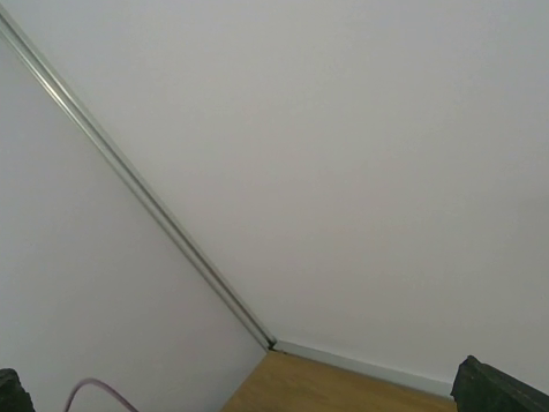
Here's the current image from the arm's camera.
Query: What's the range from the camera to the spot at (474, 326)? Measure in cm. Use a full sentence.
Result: Seen from the camera, the spot at (474, 326) lies at a depth of 48.6 centimetres.
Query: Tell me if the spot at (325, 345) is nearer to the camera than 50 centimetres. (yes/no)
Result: No.
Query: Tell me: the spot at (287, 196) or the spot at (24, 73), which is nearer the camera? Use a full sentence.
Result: Of the two, the spot at (287, 196) and the spot at (24, 73), the one nearest the camera is the spot at (287, 196).
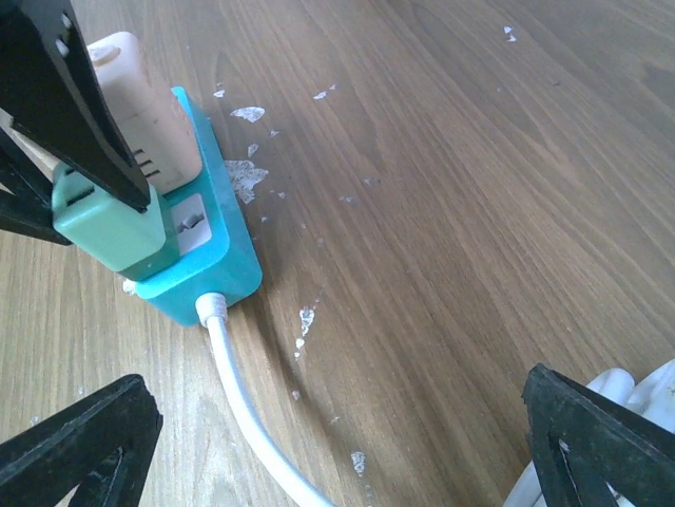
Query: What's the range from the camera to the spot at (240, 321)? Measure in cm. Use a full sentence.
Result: Seen from the camera, the spot at (240, 321) lies at a depth of 20.8 centimetres.
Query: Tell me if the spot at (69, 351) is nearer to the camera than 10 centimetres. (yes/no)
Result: No.
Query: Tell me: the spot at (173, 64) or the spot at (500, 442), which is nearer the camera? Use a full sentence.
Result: Of the two, the spot at (173, 64) and the spot at (500, 442), the one nearest the camera is the spot at (500, 442).
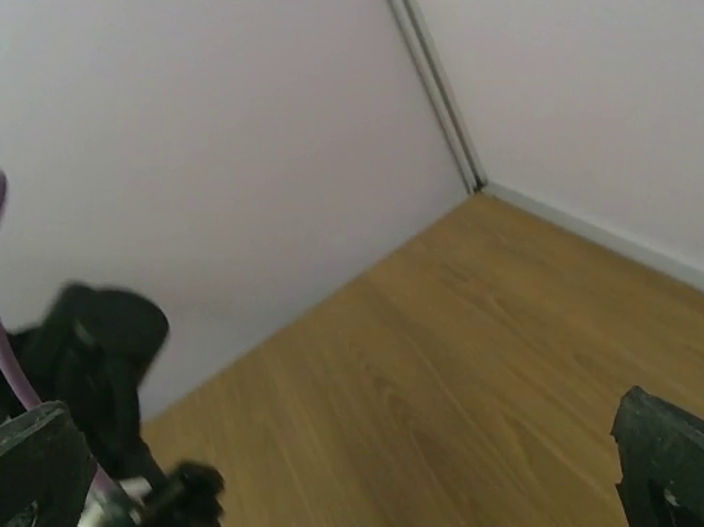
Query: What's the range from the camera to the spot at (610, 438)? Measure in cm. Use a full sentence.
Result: Seen from the camera, the spot at (610, 438) lies at a depth of 46.4 centimetres.
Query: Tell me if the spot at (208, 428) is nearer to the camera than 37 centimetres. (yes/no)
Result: No.
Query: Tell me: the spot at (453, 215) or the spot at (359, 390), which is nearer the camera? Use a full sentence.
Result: Of the two, the spot at (453, 215) and the spot at (359, 390), the one nearest the camera is the spot at (359, 390).
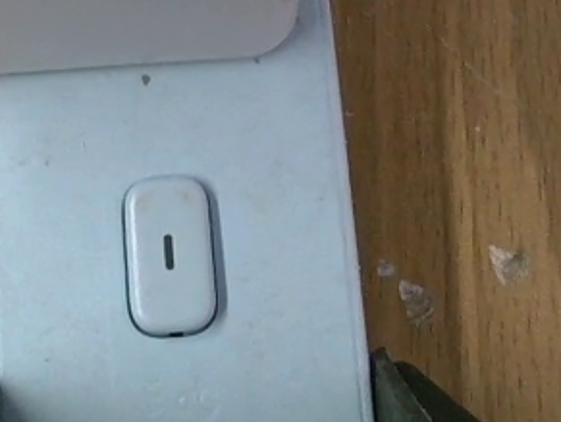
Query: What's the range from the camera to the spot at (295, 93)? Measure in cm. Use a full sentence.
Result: Seen from the camera, the spot at (295, 93) lies at a depth of 9.2 centimetres.
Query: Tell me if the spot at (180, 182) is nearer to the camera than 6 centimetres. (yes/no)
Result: No.
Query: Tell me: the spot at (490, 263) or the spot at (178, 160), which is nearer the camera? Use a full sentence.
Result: Of the two, the spot at (490, 263) and the spot at (178, 160), the one nearest the camera is the spot at (178, 160).
